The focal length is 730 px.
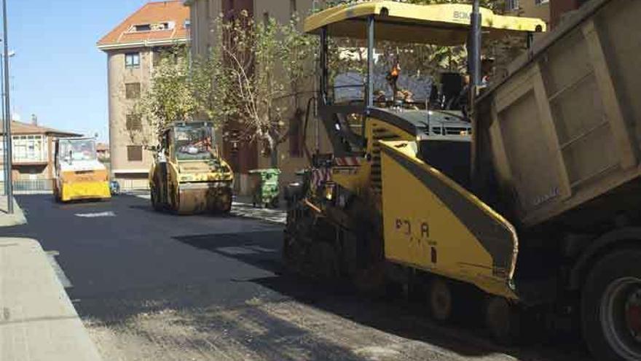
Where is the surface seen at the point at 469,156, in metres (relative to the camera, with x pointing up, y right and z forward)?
(0.22, 1.35, 6.61)

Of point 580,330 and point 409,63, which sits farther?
point 409,63

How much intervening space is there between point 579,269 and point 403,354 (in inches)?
61.3

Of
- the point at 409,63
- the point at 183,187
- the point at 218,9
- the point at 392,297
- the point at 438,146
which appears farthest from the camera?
the point at 218,9

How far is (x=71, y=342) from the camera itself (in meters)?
6.23

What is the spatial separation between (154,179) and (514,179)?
20.8m

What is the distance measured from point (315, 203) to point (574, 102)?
4.28 meters

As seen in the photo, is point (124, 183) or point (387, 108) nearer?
point (387, 108)

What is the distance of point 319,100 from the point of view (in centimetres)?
834

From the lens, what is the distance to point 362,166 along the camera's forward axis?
24.9ft

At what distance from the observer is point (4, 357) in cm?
579

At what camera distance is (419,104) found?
312 inches

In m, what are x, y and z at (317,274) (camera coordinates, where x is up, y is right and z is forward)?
(-1.15, -0.03, 8.96)

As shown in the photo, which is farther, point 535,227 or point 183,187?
point 183,187

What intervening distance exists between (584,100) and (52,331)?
16.2 feet

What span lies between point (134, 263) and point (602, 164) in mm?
8283

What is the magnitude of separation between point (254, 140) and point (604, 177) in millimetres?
25226

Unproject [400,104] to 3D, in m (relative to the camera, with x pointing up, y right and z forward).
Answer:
(0.82, 0.86, 7.89)

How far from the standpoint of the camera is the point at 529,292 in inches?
215

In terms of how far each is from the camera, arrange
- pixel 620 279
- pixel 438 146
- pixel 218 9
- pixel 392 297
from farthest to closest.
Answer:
1. pixel 218 9
2. pixel 392 297
3. pixel 438 146
4. pixel 620 279

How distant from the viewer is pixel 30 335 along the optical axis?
255 inches

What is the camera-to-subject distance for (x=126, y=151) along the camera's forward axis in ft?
206

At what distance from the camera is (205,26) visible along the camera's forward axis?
141 feet
